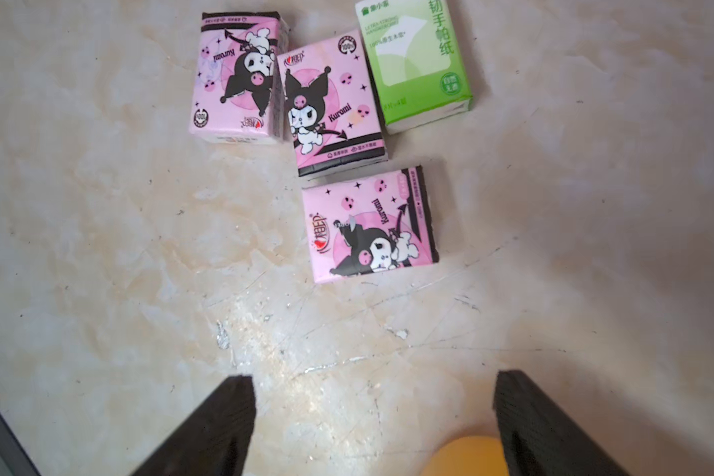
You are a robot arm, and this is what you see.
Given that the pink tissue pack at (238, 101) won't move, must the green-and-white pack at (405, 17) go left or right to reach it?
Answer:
Left.
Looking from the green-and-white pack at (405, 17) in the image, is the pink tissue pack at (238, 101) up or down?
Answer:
Down.
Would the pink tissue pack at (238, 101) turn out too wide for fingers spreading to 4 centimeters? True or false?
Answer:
True.
